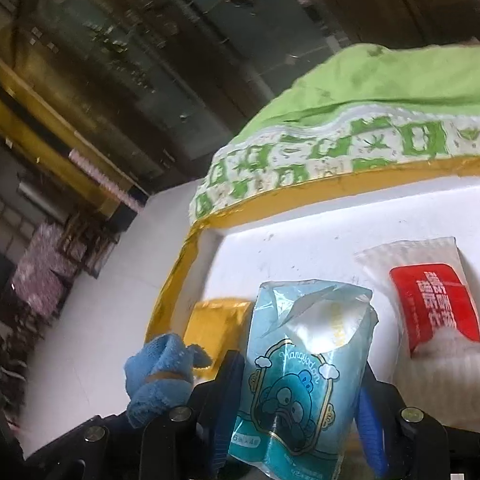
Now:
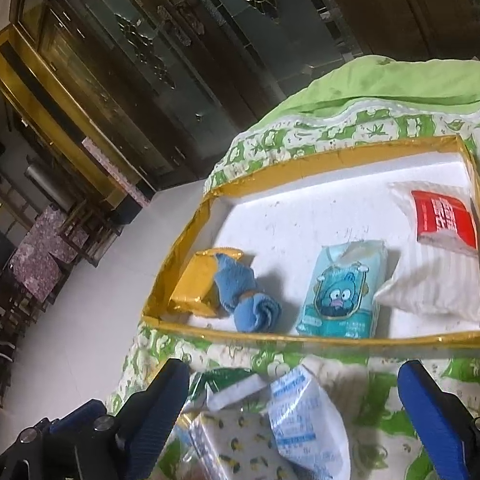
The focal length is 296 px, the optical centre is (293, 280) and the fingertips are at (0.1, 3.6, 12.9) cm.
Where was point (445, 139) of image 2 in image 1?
[467, 161]
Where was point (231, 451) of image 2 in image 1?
out of view
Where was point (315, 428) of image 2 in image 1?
out of view
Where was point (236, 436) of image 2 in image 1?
out of view
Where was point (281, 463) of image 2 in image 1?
out of view
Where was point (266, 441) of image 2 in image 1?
out of view
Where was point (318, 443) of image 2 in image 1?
out of view
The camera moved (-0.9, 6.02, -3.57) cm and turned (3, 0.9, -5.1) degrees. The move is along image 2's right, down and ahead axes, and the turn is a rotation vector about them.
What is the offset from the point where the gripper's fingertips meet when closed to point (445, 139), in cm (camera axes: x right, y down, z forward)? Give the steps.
Match in image 1: (467, 161)
Lens distortion: too large to triangulate
Estimated depth: about 21.6 cm
Right of the camera: about 13.5 cm
Down from the camera: about -12.6 cm
Offset = (right, down, depth) - fingertips = (13.5, -12.6, 21.6) - (0.1, 3.6, 12.9) = (13.4, -16.2, 8.7) cm
Between the fingers? no
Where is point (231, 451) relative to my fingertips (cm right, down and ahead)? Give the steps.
Match in image 1: out of view, so can't triangulate
Estimated depth: about 14.1 cm
Right of the camera: about -3.4 cm
Down from the camera: about 9.4 cm
Offset = (right, down, depth) - fingertips = (-3.4, 9.4, 14.1) - (0.1, 3.6, 12.9) = (-3.5, 5.8, 1.2) cm
Between the fingers? no
